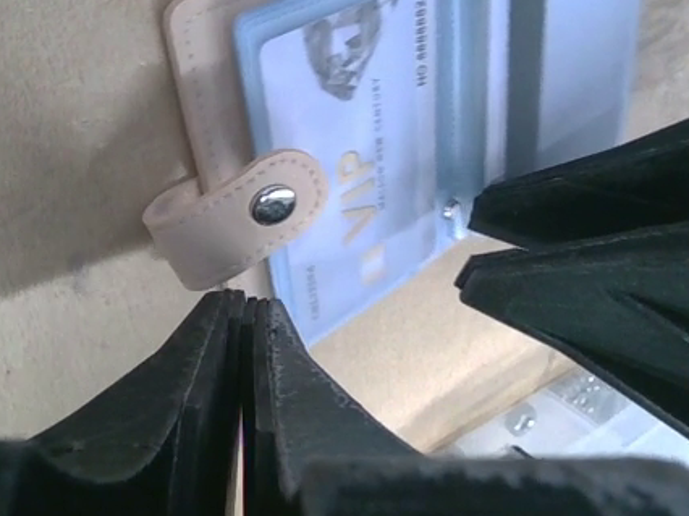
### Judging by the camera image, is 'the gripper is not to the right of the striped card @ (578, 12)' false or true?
true

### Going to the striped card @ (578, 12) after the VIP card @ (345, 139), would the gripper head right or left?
right

